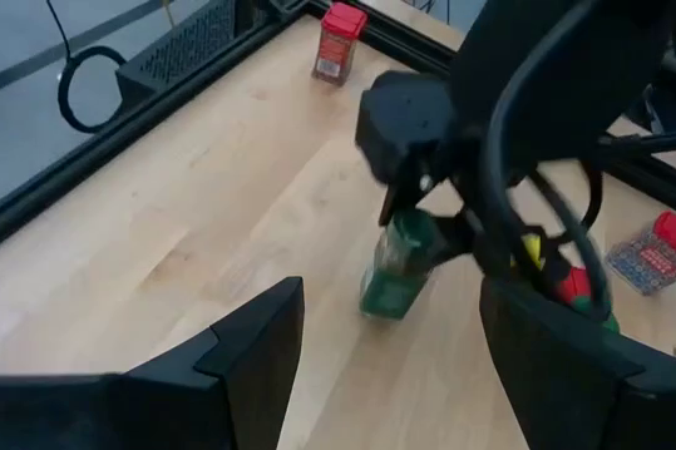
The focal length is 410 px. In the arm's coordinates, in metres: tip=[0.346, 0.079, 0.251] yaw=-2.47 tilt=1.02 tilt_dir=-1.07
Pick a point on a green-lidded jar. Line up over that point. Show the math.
Green-lidded jar: at (398, 271)
Spot straight below the gripper: below the picture
Offset right in the picture ≈ 0.066 m
Offset up in the picture ≈ 0.111 m
Picture right, in the arm's axes = (cos(yaw), sin(yaw)) = (cos(-2.47), sin(-2.47)) = (-0.783, -0.622)
Picture up, in the arm's axes = (-sin(yaw), cos(yaw)) = (0.622, -0.783)
Move = offset right * picture right + offset up * picture up = 0.066 * (-0.783, -0.622) + 0.111 * (0.622, -0.783) = (0.017, -0.128) m
Goal = tip + move = (0.346, 0.079) + (0.017, -0.128) = (0.363, -0.049) m
Length of the move = sqrt(0.017^2 + (-0.128)^2) = 0.129 m
Lined up already (within 0.02 m)? 0.129 >= 0.02, so no
